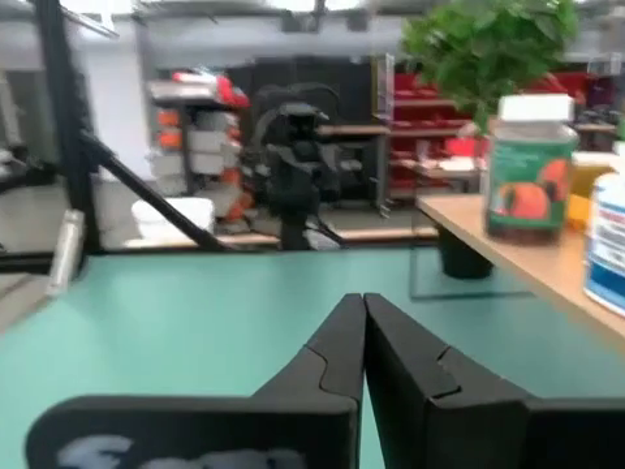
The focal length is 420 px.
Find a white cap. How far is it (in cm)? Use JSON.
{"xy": [524, 108], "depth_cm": 30.9}
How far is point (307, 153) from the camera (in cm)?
59.6
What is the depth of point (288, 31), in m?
4.005
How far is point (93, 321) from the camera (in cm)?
54.5
